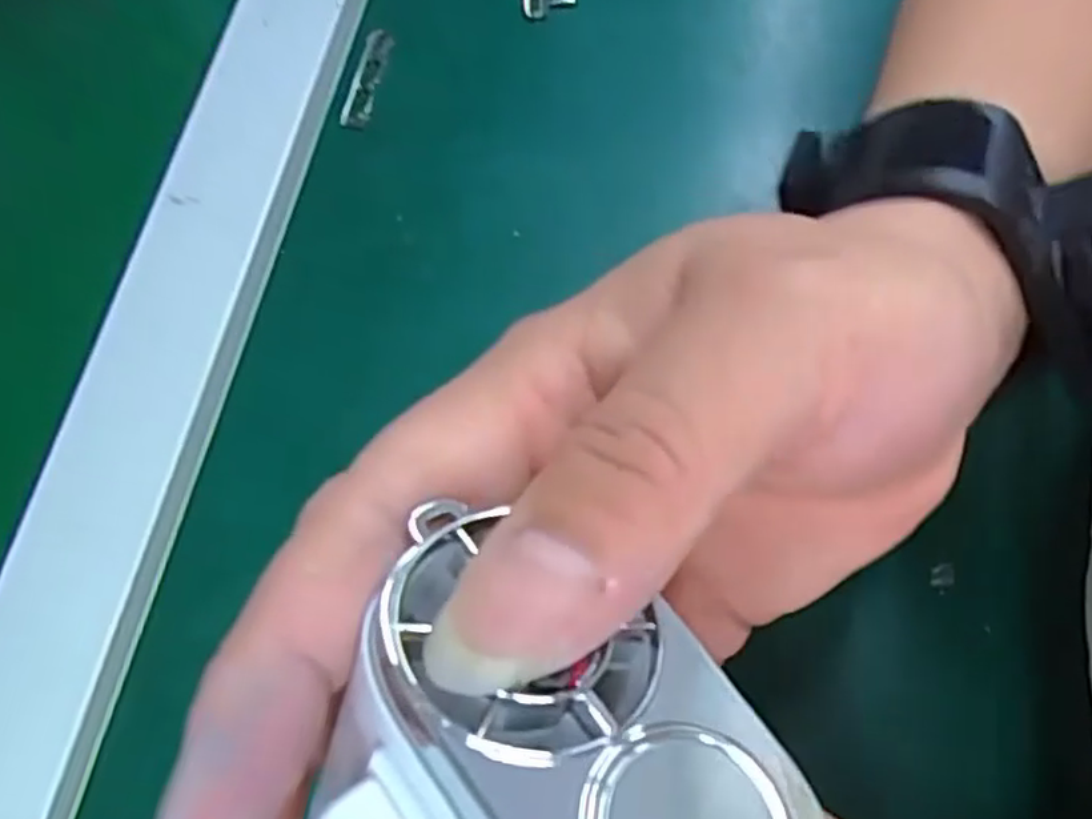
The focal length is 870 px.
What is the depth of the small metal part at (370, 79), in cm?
31.3
